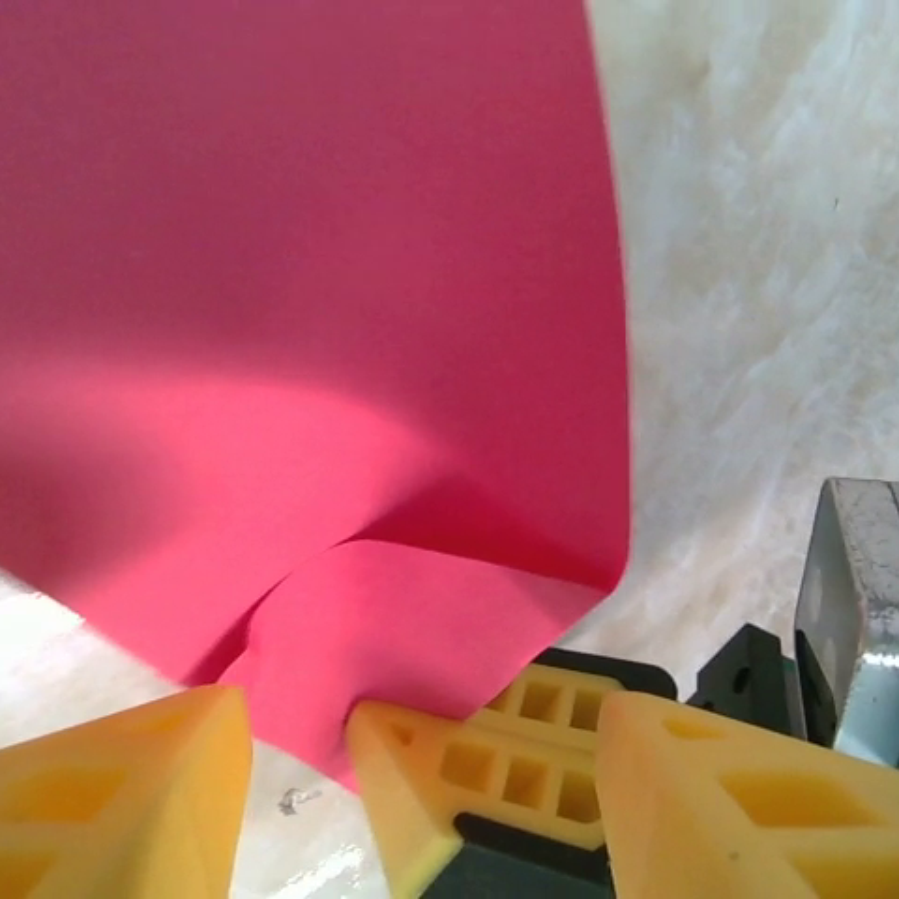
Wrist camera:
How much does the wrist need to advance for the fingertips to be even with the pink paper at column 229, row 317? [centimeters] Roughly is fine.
about 4 centimeters
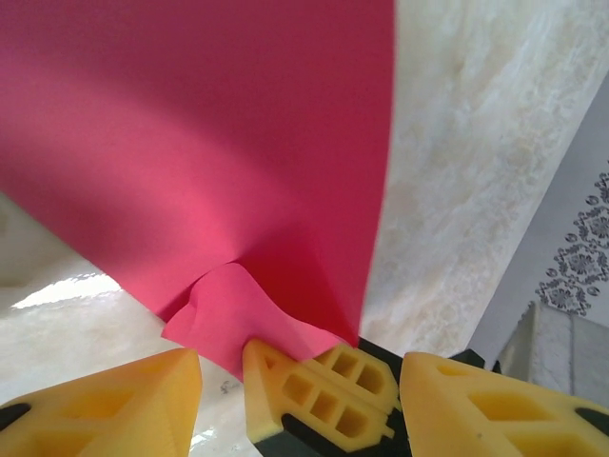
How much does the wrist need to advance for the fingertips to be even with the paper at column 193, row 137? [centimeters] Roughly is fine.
about 4 centimeters
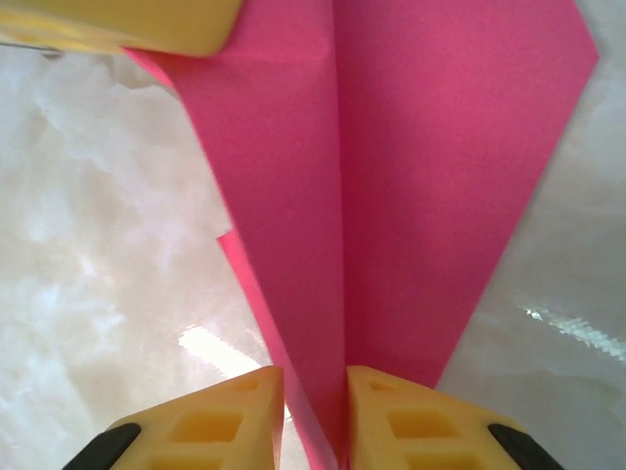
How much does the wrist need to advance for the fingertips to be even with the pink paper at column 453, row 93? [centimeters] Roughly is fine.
about 3 centimeters
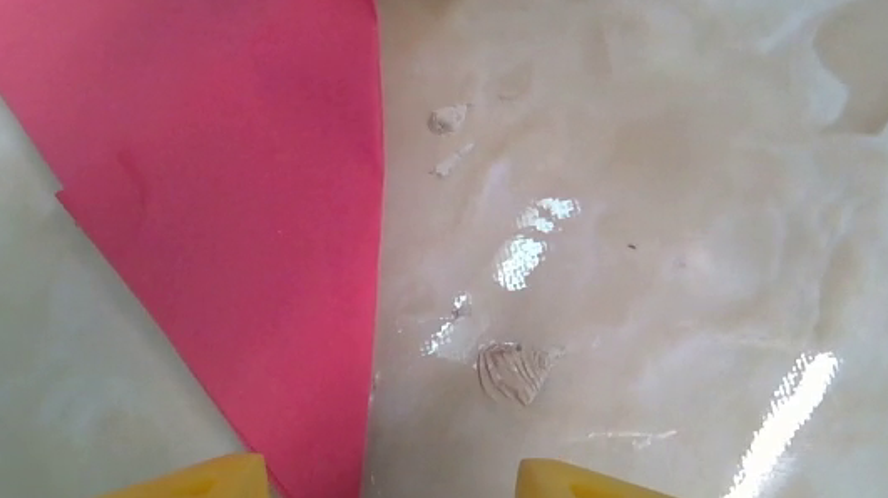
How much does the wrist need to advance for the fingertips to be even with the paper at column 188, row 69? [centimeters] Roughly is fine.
about 8 centimeters
